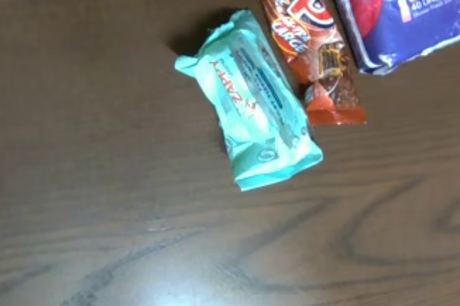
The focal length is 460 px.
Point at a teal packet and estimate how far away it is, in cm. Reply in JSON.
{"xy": [234, 69], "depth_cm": 30.2}
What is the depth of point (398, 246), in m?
0.400
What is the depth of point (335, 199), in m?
0.379
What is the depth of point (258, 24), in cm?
34.7
